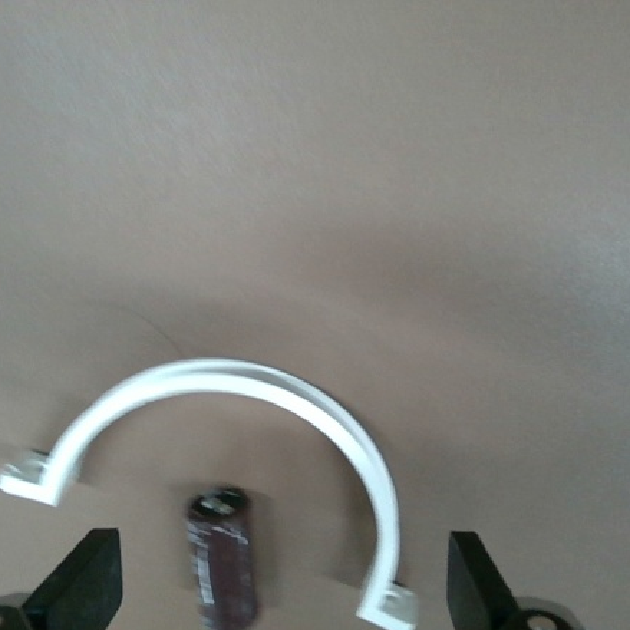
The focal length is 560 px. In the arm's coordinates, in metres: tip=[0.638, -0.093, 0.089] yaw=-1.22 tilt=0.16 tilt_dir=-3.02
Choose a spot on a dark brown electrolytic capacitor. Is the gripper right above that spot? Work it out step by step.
Dark brown electrolytic capacitor: at (217, 513)
Going straight down, the gripper lands at: (303, 435)
Error right in the picture ≈ -0.039 m
Error up in the picture ≈ -0.030 m
Picture right, in the arm's axes = (cos(yaw), sin(yaw)) = (cos(-1.22), sin(-1.22)) = (0.344, -0.939)
Picture up, in the arm's axes = (-sin(yaw), cos(yaw)) = (0.939, 0.344)
Move = error right × picture right + error up × picture up = -0.039 × (0.344, -0.939) + (-0.030) × (0.939, 0.344) = (-0.042, 0.026) m
Goal = tip + move = (0.638, -0.093) + (-0.042, 0.026) = (0.596, -0.067) m
Length of the move = √((-0.042)² + 0.026²) = 0.049 m
Lined up (within 0.02 m)? 0.049 ≥ 0.02, so no
